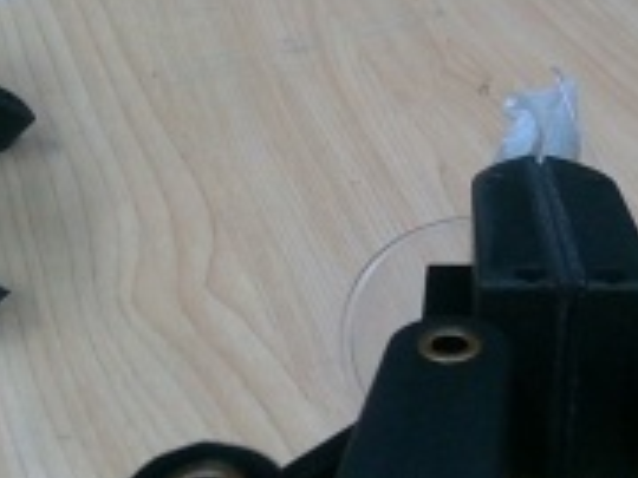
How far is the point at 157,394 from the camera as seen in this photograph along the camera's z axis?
263 mm

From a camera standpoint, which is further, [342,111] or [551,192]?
[342,111]

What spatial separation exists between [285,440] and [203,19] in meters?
0.226

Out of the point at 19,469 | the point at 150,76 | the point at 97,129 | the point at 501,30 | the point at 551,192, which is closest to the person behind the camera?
the point at 551,192

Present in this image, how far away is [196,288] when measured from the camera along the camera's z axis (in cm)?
29.0

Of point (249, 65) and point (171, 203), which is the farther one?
point (249, 65)

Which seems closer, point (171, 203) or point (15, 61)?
point (171, 203)

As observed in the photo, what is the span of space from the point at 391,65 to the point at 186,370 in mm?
184

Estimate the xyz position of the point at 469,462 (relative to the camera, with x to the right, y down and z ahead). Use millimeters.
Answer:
(12, 17, 58)

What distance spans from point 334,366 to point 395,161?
10.3 centimetres

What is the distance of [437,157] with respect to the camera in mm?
336

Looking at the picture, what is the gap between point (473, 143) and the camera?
1.122 feet

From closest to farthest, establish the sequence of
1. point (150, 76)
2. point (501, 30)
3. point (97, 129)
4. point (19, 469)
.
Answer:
point (19, 469), point (97, 129), point (150, 76), point (501, 30)

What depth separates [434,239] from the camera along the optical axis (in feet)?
0.622

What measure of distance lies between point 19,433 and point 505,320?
21.1 centimetres

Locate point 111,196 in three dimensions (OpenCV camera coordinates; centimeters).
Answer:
(-7.8, -1.7, 31.6)

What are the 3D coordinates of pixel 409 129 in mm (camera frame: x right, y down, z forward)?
(41, -50, 346)

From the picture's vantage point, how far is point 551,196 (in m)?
0.105

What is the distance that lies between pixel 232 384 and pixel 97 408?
1.61 inches

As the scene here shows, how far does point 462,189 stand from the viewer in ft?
1.063

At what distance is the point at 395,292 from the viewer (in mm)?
186

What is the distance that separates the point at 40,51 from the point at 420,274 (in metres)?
0.251

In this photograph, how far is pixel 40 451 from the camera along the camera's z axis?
0.825 feet
